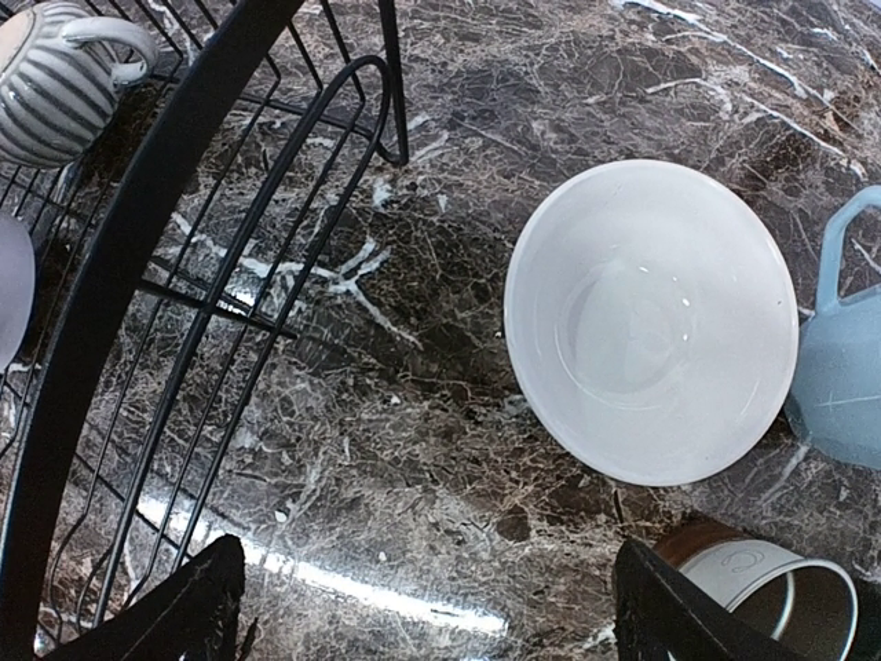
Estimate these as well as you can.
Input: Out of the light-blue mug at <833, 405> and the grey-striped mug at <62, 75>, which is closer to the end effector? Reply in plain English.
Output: the light-blue mug
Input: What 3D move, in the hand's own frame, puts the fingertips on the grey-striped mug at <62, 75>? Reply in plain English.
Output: Move the gripper 0.194 m left, 0.136 m up and 0.150 m forward.
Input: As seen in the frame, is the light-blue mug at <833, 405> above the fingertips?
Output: Yes.
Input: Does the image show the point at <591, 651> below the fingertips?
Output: Yes.
